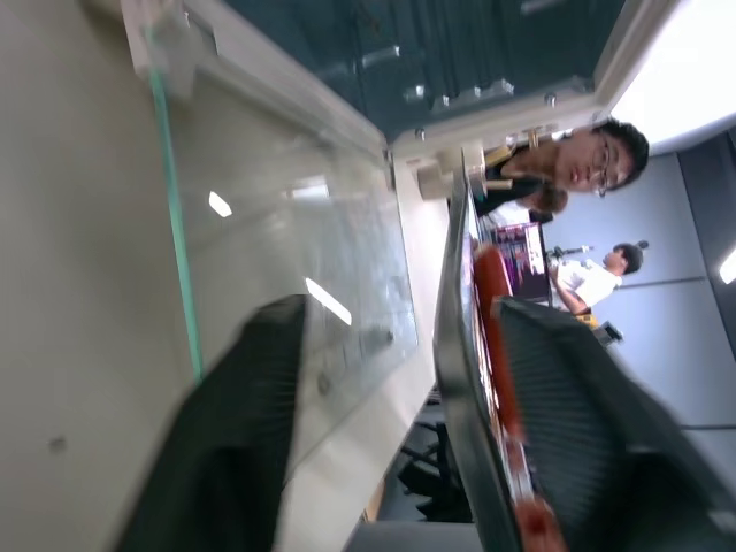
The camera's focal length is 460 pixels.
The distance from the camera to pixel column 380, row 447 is 31 cm.
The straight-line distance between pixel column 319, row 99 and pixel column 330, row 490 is 23 cm.
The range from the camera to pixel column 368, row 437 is 29 cm.
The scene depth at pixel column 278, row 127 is 24 cm.
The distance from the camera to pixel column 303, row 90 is 26 cm.
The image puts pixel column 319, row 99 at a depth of 29 cm.
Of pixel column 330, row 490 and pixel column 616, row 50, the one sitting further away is pixel column 616, row 50.
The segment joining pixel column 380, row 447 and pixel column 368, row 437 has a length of 2 cm.
